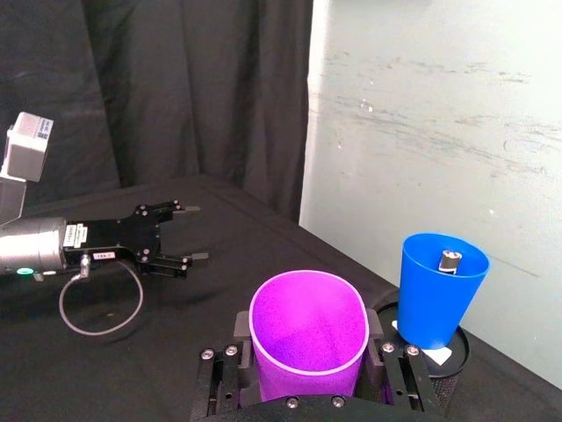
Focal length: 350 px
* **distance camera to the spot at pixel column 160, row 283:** 0.501 metres.
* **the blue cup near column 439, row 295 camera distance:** 0.251 metres.
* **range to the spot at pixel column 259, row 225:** 0.672 metres.
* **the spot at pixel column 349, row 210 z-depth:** 0.962 metres.
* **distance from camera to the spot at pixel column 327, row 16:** 0.849 metres.
